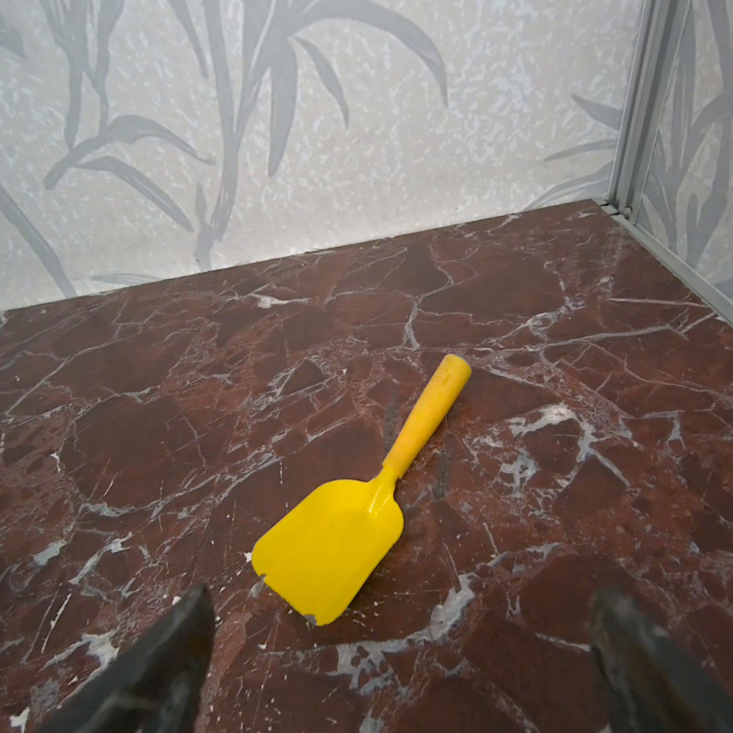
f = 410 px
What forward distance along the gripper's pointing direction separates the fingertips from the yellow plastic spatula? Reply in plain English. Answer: Approximately 11.7 centimeters.
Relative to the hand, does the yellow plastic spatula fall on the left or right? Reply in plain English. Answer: That's left.
